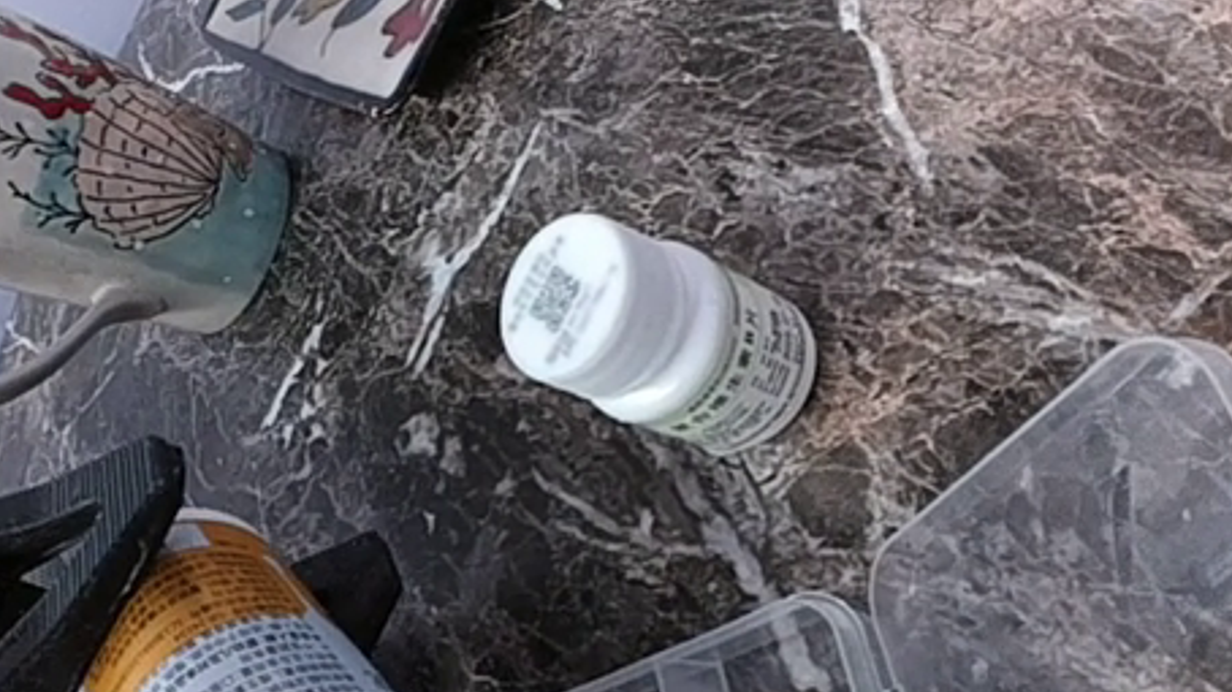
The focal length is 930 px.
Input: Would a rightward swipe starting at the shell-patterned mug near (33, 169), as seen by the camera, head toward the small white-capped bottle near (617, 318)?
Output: yes
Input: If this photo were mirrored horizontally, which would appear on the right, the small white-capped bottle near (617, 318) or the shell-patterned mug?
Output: the shell-patterned mug
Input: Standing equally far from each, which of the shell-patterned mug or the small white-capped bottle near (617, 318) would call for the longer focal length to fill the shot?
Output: the small white-capped bottle
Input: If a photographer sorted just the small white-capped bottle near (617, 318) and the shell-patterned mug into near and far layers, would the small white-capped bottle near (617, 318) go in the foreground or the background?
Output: the foreground
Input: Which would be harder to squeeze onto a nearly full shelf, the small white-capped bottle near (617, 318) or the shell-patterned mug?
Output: the shell-patterned mug
